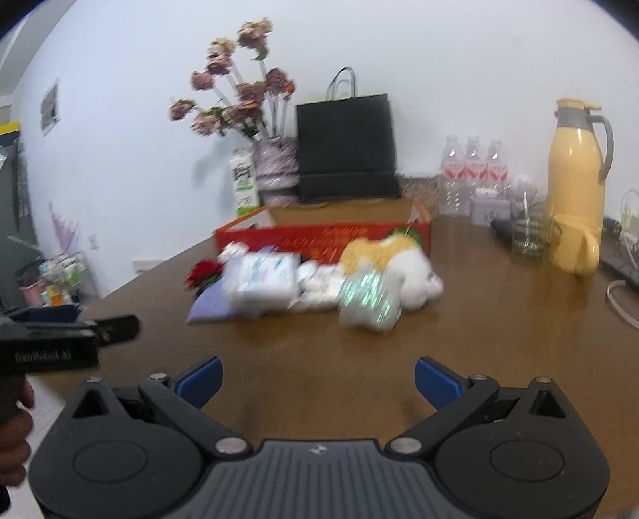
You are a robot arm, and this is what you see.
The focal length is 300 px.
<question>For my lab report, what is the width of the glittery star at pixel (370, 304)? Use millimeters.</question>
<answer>60 mm</answer>
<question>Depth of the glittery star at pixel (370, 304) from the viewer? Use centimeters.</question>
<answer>27.2 cm</answer>
